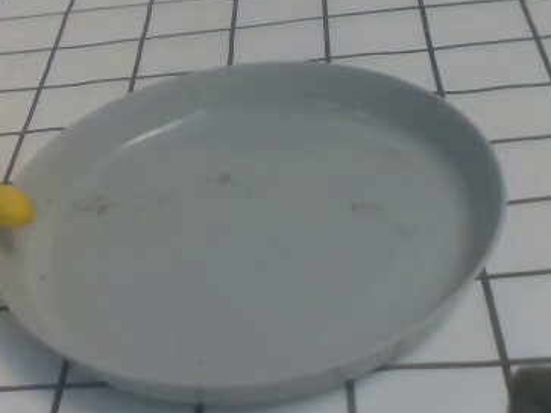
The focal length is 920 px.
The distance from the camera to the point at 503,81 is 425 mm.
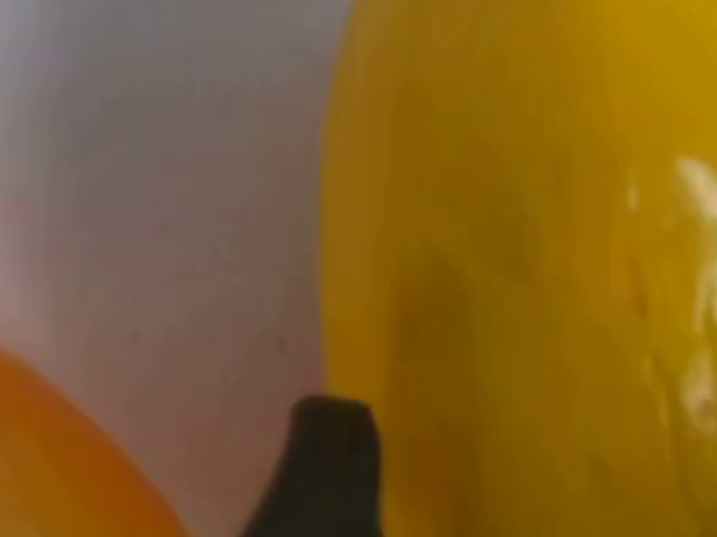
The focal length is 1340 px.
The distance from the camera to the yellower fruit at 618,249 is 105 mm.
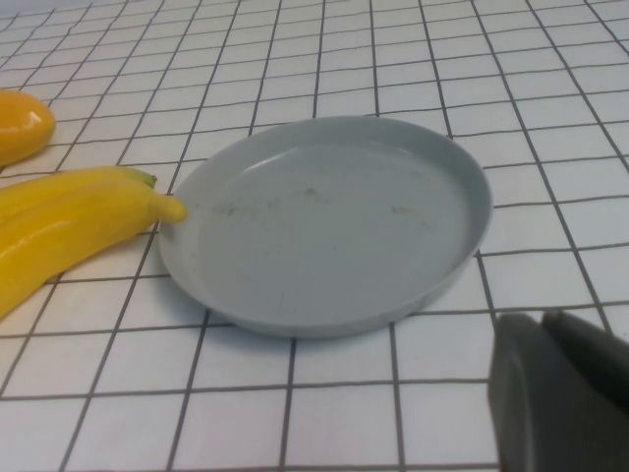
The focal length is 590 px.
The distance from the camera to the point at 264,99 is 497 mm.
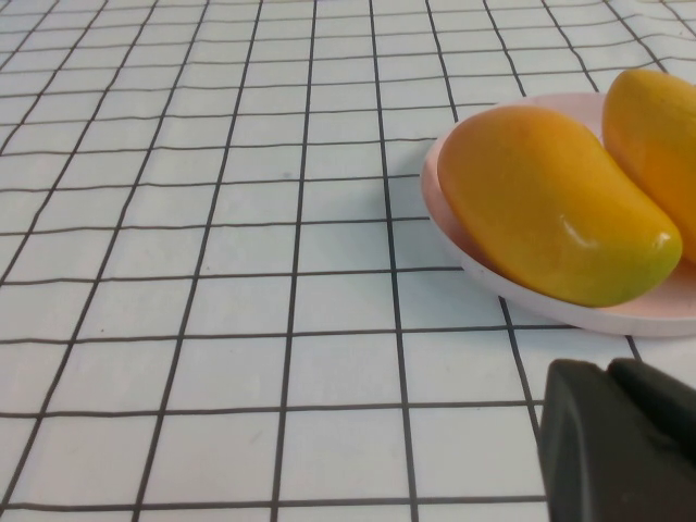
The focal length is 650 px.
The distance from the camera to the pink plate at 609,315 is 266 mm.
